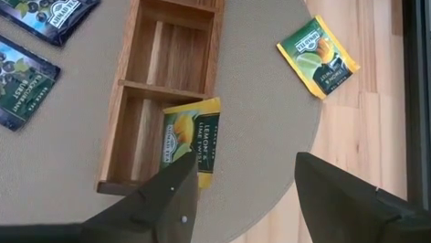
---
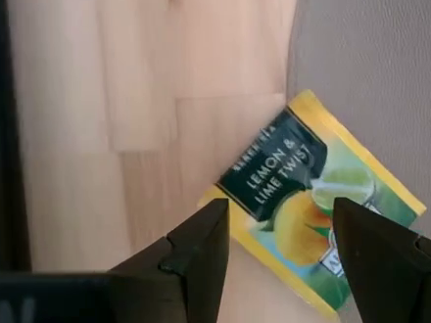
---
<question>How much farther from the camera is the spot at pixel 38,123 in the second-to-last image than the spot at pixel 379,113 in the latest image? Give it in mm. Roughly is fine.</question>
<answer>128</answer>
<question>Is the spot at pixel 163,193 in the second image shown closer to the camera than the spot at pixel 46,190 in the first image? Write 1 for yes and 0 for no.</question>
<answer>1</answer>
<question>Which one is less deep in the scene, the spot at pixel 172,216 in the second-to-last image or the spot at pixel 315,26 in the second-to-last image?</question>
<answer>spot at pixel 172,216 in the second-to-last image</answer>
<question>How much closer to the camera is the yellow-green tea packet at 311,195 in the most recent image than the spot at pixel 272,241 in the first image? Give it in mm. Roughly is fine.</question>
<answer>161</answer>
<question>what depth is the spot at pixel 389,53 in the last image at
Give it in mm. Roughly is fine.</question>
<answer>130</answer>
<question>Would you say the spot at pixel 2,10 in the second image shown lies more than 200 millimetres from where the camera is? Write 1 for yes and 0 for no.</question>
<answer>0</answer>
